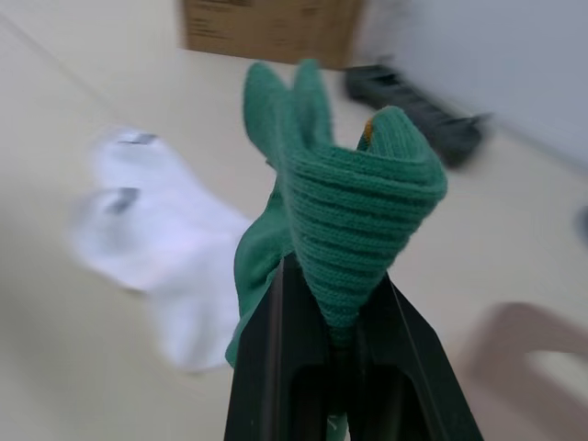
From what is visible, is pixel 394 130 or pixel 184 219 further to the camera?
pixel 184 219

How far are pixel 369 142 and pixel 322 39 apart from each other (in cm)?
53.2

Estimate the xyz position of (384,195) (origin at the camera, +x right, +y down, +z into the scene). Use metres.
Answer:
(0.014, -0.003, 0.055)

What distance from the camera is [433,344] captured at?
0.060m

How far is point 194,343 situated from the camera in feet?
0.850

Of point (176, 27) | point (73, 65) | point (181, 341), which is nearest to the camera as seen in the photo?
point (181, 341)

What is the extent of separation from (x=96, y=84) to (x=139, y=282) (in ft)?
0.987

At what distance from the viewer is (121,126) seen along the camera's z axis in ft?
1.303

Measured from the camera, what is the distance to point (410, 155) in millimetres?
64

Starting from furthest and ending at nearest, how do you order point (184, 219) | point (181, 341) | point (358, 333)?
point (184, 219)
point (181, 341)
point (358, 333)

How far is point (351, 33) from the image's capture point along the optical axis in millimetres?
533

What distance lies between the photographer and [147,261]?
0.295 metres

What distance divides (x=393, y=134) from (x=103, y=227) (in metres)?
0.302

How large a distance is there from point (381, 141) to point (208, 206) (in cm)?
29.0

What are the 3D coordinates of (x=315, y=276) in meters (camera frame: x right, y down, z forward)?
(0.004, 0.010, 0.062)

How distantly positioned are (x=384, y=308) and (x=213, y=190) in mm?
313

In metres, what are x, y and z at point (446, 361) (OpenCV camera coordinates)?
(0.025, 0.024, 0.059)

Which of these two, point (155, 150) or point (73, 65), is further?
point (73, 65)

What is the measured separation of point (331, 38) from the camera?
1.771 ft

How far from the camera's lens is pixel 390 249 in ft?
0.195

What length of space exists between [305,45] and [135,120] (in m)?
0.288

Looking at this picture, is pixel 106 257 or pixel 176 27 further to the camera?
pixel 176 27

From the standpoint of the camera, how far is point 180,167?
36.9cm
